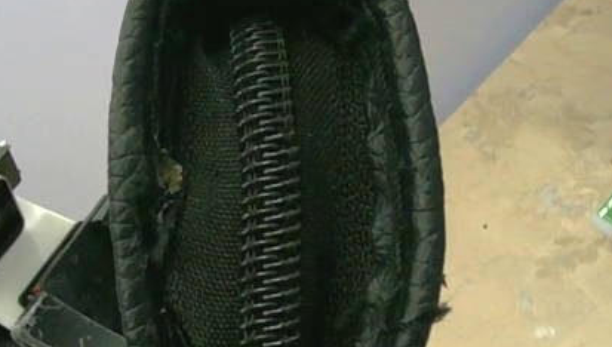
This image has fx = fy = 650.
[request] what is distance of pixel (460, 291) to the camera
Options: 109.0 cm | 180.3 cm | 65.9 cm
[reply] 65.9 cm
[request] Could you check which is nearer to the camera, pixel (387, 36) or pixel (49, 125)?
Options: pixel (387, 36) | pixel (49, 125)
[reply] pixel (387, 36)
[request] depth of pixel (308, 240)
Options: 4.4 cm | 7.0 cm
[reply] 7.0 cm
[request] Let me know the depth of pixel (479, 341).
Options: 60.7 cm | 86.3 cm | 42.6 cm | 122.8 cm
[reply] 60.7 cm
[request] Pixel (48, 283) and pixel (420, 239): which one is nearer to the camera?
Options: pixel (420, 239) | pixel (48, 283)
[reply] pixel (420, 239)
[request] How far do you reckon pixel (479, 341) is from pixel (420, 239)?
Options: 86.9 cm | 194.0 cm | 58.2 cm | 129.8 cm
[reply] 58.2 cm
[request] Work out how far pixel (460, 291) is from pixel (308, 240).
Options: 62.0 cm | 109.5 cm | 35.1 cm | 193.4 cm
[reply] 62.0 cm
